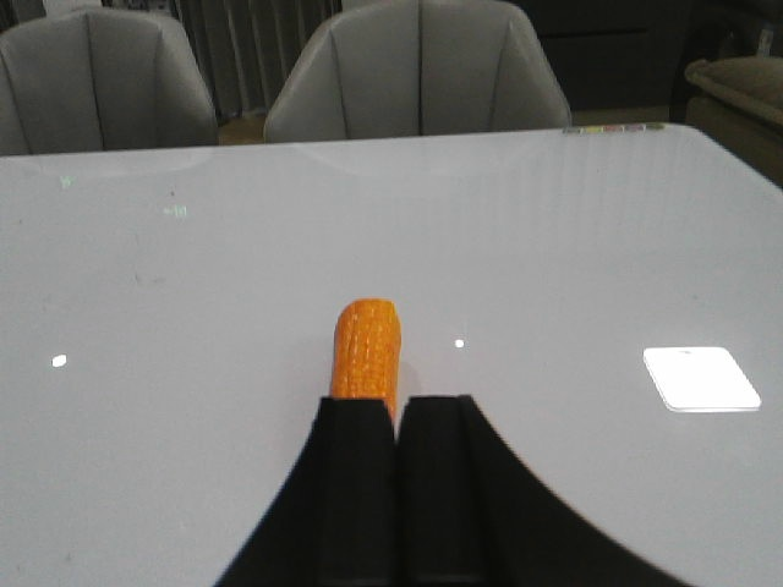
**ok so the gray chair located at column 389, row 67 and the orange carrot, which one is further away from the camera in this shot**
The gray chair

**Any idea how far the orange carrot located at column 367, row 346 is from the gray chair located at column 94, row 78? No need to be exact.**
41in

